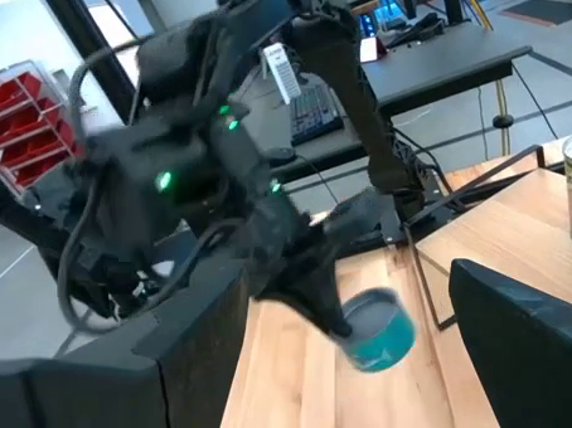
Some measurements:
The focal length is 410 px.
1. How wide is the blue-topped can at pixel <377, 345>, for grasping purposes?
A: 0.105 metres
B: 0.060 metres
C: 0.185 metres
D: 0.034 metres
B
